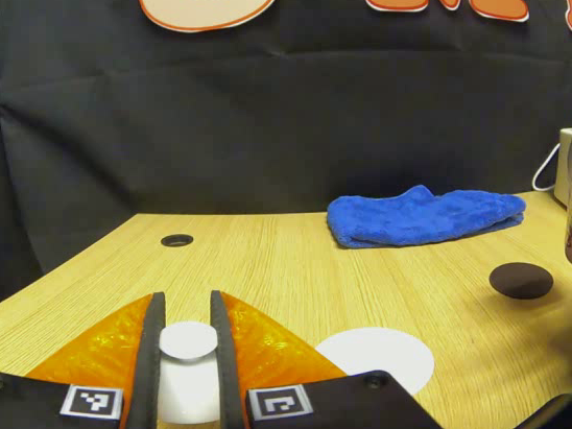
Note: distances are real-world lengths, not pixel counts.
point (x=454, y=170) distance from point (x=115, y=118): 70.1 centimeters
camera-to-point (x=113, y=68) distance: 52.6 centimeters
sensor-to-point (x=346, y=284) distance: 42.4 centimeters
